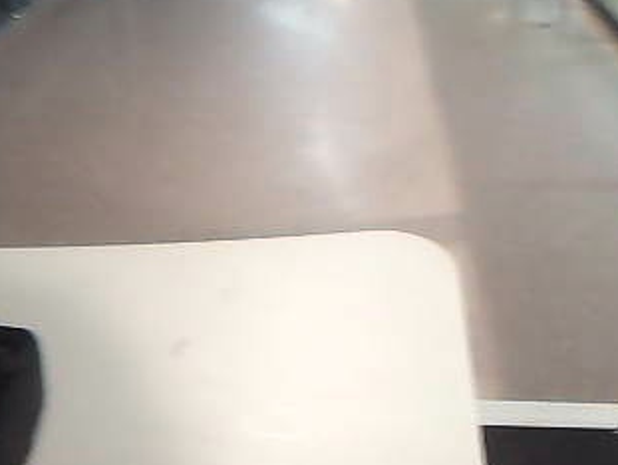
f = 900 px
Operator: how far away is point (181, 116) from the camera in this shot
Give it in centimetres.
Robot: 257.8 cm
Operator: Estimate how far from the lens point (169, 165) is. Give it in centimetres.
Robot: 229.3 cm
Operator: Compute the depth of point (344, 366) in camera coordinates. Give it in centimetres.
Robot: 48.3 cm
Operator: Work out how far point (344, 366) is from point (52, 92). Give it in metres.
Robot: 2.458 m
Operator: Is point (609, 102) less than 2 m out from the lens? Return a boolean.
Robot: false
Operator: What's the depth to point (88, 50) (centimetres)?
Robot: 308.7 cm
